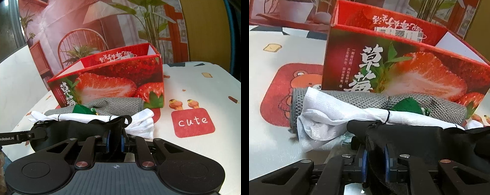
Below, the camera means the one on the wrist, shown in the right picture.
### The open red strawberry-printed box seen at (403, 67) — depth? A rough figure will do.
Approximately 0.26 m

### Who is nearer to the camera, the white tied cloth seen at (333, 119) or the spot at pixel (463, 66)?
The white tied cloth seen at (333, 119)

### Looking at this photo, what's the depth of the spot at pixel (476, 73)? A rough figure will do.
Approximately 0.28 m

### How far does the spot at pixel (380, 26) lie from the point of view of this shot? A rough figure will do.
Approximately 0.44 m

### Which is at less depth: the spot at pixel (399, 121) or the spot at pixel (264, 42)?
The spot at pixel (399, 121)

### i need the depth for the spot at pixel (315, 10)
A rough figure will do.
Approximately 0.64 m

### What's the distance to the spot at pixel (375, 118) from the camera position? A rough figure will do.
Approximately 0.20 m

### In three-dimensional space, how far apart are the open red strawberry-printed box seen at (403, 67) and the spot at pixel (463, 66)? A rough figure will do.
Approximately 0.10 m

